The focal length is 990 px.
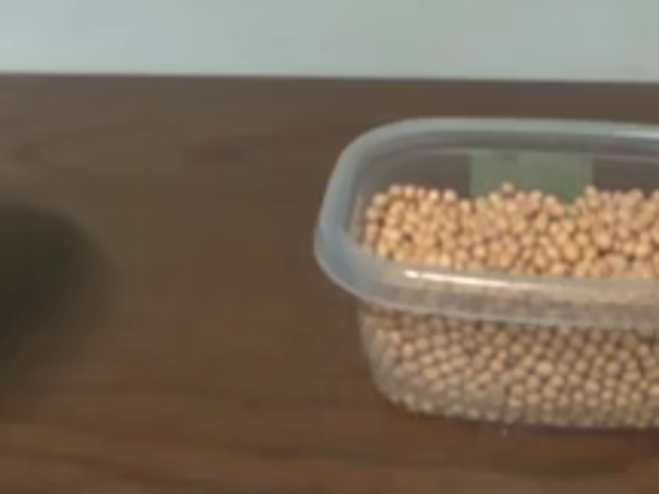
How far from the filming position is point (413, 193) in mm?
380

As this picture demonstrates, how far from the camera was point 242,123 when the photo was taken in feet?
1.860

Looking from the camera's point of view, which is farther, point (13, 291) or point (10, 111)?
point (10, 111)

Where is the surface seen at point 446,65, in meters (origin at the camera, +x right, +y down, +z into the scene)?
(0.075, -0.114, 0.618)

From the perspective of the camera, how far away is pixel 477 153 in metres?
0.387

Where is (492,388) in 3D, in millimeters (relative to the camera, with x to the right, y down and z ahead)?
(56, 48, 332)

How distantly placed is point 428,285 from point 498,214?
3.02 inches

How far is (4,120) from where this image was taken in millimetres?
588

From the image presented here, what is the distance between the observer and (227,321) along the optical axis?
40.8 centimetres

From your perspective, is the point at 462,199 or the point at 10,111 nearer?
the point at 462,199

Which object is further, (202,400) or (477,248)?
(202,400)

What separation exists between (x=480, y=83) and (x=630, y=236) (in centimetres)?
27.4

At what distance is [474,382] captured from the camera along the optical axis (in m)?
0.332

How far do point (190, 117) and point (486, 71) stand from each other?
0.186m

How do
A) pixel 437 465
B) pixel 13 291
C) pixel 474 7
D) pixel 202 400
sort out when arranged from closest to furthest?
pixel 437 465 < pixel 202 400 < pixel 13 291 < pixel 474 7

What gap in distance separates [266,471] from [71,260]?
16.6 cm

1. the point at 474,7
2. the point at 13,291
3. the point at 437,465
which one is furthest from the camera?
the point at 474,7

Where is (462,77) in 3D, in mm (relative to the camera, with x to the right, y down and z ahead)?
(85, -106, 618)

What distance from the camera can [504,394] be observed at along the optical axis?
0.332 meters

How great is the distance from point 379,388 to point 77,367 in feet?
0.385

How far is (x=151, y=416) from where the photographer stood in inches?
14.28

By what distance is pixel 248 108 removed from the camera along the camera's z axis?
58.3 centimetres

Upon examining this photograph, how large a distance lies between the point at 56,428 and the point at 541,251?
0.183m
